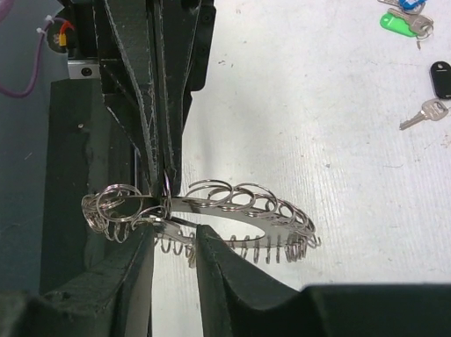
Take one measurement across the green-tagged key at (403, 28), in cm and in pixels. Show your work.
Actual span ~ 4.5 cm
Opposite edges: (382, 18), (416, 34)
Apparent span = sqrt((416 - 382)**2 + (34 - 18)**2) = 38 px
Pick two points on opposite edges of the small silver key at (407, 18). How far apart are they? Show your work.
Actual span ~ 5.3 cm
Opposite edges: (388, 9), (428, 29)
Apparent span = sqrt((428 - 388)**2 + (29 - 9)**2) = 45 px
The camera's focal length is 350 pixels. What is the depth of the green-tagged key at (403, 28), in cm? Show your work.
Distance = focal length * actual span / apparent span = 350 * 4.5 / 38 = 41.4 cm
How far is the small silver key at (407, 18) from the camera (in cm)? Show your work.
Distance = focal length * actual span / apparent span = 350 * 5.3 / 45 = 41.2 cm
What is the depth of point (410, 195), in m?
0.374
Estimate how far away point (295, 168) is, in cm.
41.3
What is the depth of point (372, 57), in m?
0.422
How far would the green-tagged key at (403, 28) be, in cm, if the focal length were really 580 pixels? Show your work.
Distance = focal length * actual span / apparent span = 580 * 4.5 / 38 = 68.7 cm
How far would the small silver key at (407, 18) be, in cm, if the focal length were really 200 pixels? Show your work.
Distance = focal length * actual span / apparent span = 200 * 5.3 / 45 = 23.6 cm
